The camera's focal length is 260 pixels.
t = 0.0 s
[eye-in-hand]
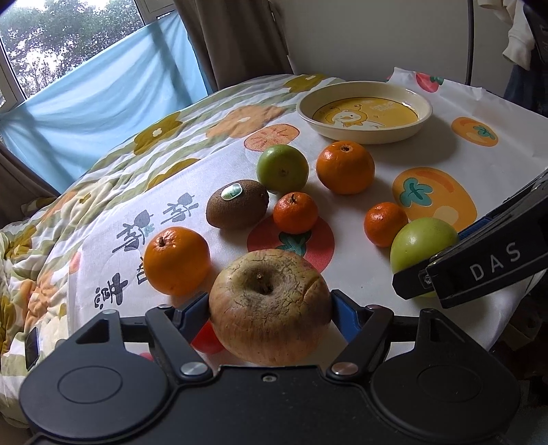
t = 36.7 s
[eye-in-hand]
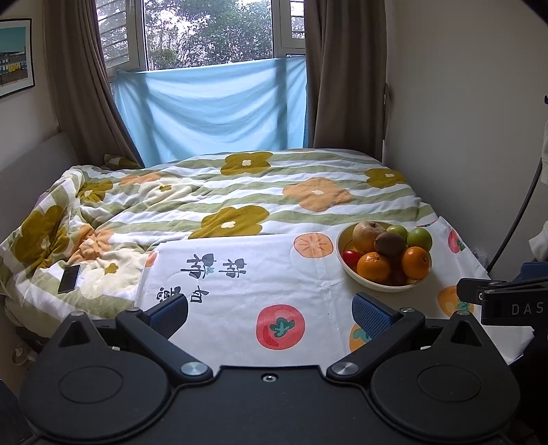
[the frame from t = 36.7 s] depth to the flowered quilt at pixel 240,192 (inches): 43.6
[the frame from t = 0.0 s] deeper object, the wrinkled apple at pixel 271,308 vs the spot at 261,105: spot at 261,105
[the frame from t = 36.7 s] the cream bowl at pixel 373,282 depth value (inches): 15.6
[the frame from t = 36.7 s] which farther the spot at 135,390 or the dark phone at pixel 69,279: dark phone at pixel 69,279
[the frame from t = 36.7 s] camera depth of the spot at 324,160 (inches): 52.3
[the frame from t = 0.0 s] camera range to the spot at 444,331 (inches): 3.0
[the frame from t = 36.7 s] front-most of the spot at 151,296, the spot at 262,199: spot at 151,296
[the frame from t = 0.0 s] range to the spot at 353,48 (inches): 35.3
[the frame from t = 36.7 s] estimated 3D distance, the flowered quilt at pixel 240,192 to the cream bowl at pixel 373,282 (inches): 32.3
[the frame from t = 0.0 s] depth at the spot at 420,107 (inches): 11.7
